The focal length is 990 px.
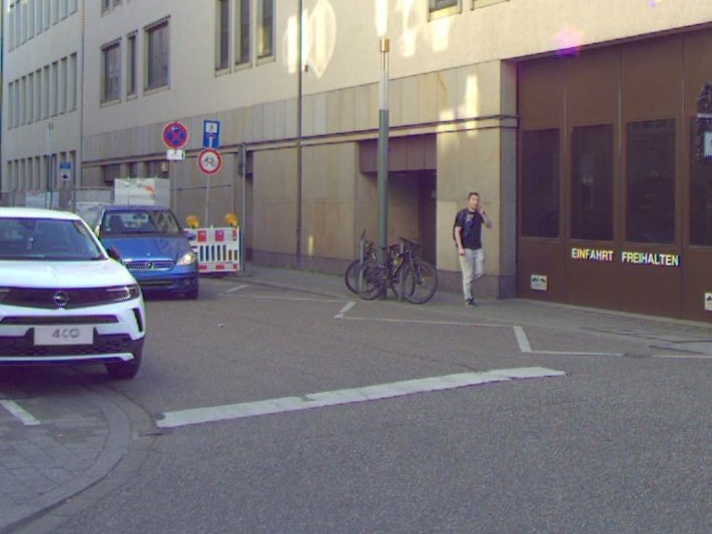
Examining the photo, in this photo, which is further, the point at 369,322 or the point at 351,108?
the point at 351,108

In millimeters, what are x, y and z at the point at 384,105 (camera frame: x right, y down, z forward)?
(580, -3248, 20477)

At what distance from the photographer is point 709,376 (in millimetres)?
8770

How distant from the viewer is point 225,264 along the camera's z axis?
22.3m

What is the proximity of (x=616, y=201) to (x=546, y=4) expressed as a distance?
11.1ft

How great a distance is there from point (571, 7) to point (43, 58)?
34.8 metres

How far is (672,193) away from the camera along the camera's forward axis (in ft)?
48.7

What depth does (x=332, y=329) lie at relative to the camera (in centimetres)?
1164

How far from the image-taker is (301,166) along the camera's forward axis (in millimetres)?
23647

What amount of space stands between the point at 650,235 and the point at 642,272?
21.4 inches

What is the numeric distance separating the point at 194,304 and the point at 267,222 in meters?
11.0

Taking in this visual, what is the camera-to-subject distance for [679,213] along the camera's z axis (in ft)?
48.5

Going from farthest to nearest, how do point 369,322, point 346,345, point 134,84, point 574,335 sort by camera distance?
point 134,84
point 369,322
point 574,335
point 346,345

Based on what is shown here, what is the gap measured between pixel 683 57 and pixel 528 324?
5.10 m

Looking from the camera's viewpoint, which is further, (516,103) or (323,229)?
(323,229)

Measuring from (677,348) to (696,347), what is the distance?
0.84ft

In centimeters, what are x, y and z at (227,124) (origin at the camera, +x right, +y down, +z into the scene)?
(-359, -381, 2717)

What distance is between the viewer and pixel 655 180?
13.1m

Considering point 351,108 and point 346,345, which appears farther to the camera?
point 351,108

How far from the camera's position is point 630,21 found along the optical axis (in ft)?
48.5

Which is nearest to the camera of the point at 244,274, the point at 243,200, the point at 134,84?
the point at 244,274

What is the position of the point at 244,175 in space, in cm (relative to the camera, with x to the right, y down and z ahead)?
(-313, -245, 2735)

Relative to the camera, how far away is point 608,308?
15.1m
